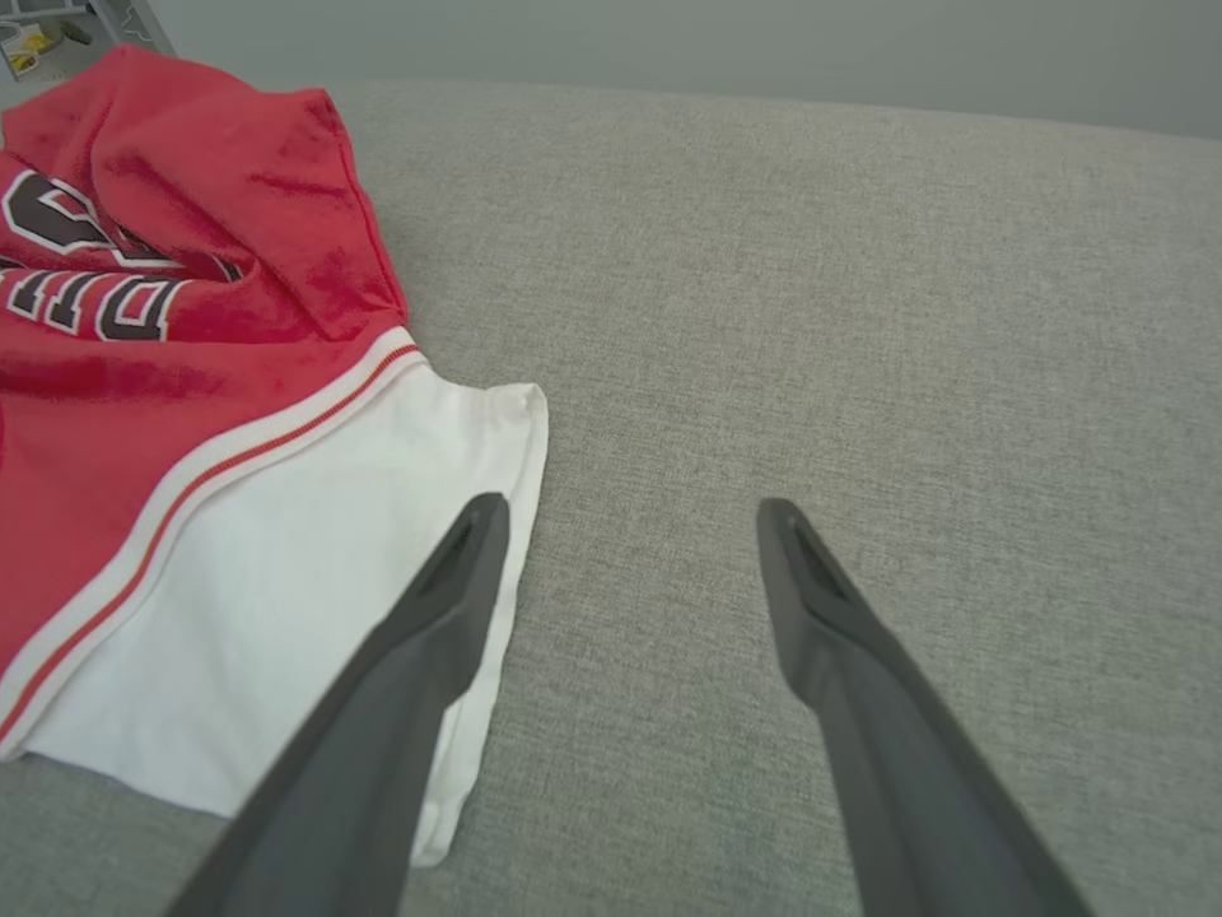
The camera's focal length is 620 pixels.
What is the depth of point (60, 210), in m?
0.24
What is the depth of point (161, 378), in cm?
20.7
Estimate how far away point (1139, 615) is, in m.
0.15
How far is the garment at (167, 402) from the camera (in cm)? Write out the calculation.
Physical size ~ 22.0 cm
Edge pixels: (79, 763), (245, 85)
Size in the image = sqrt((245 - 79)**2 + (763 - 85)**2) = 698 px
Depth = focal length * physical size / size in the image = 620 * 22.0 / 698 = 19.5 cm
